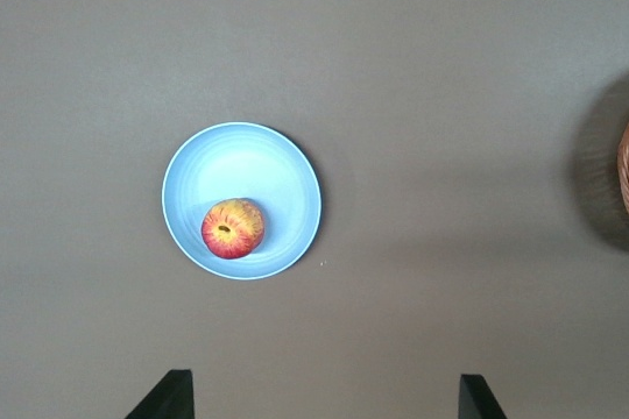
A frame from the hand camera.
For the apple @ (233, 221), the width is 2.9 inches.
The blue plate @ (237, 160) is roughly 7.9 inches across.
